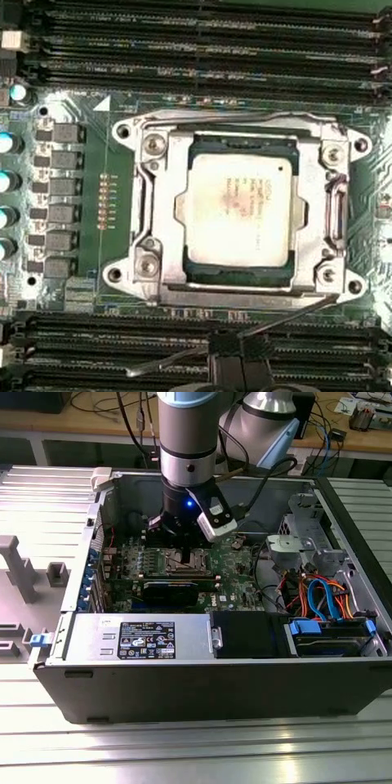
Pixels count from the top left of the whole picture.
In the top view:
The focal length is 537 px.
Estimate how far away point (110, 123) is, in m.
0.210
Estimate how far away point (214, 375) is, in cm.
13.3
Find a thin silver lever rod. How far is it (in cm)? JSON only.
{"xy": [168, 361], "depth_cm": 20.3}
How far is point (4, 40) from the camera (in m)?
0.192
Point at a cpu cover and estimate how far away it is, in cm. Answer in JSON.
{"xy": [155, 211], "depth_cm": 20.3}
